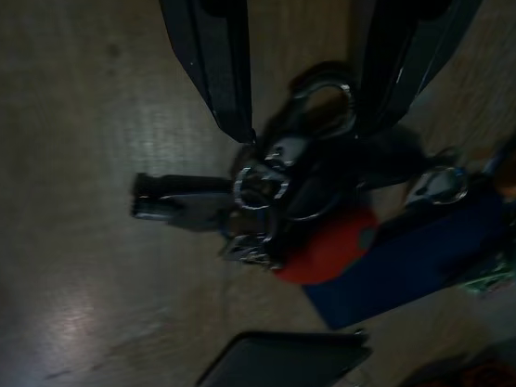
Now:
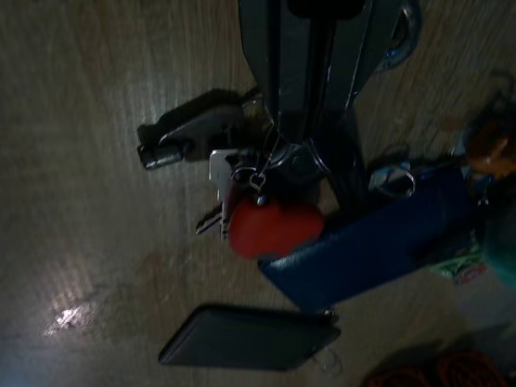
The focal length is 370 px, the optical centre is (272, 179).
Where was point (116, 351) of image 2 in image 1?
[156, 381]
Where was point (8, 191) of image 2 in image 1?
[70, 241]
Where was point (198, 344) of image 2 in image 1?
[235, 371]
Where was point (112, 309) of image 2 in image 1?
[156, 342]
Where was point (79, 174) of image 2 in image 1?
[136, 222]
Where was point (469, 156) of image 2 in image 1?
[498, 183]
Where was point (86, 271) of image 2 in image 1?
[135, 309]
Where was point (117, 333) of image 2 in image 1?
[159, 365]
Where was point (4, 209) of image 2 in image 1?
[65, 257]
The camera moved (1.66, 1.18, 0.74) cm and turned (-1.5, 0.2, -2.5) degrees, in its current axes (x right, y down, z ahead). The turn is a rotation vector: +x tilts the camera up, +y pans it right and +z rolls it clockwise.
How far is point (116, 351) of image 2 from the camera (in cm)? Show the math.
Same point in image 1: (156, 381)
Lens distortion: small
Without the rotation = (156, 381) rotated by (1.5, -0.2, 2.5) degrees = (148, 364)
Disparity in x = 148 - 116 = 32 px
Pixels from centre = 148 - 272 = -124 px
Depth = (focal length * move right - pixels from centre * move ahead) / disparity = (370 * 1.66 - (-124) * 0.74) / 32 = (614.2 - (-91.76)) / 32 = 705.96 / 32 = 22.1 cm
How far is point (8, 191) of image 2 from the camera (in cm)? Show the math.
Same point in image 1: (70, 241)
Lens distortion: small
Without the rotation = (70, 241) rotated by (1.5, -0.2, 2.5) degrees = (67, 222)
Disparity in x = 67 - 8 = 59 px
Pixels from centre = 67 - 272 = -205 px
Depth = (focal length * move right - pixels from centre * move ahead) / disparity = (370 * 1.66 - (-205) * 0.74) / 59 = (614.2 - (-151.7)) / 59 = 765.9 / 59 = 13.0 cm
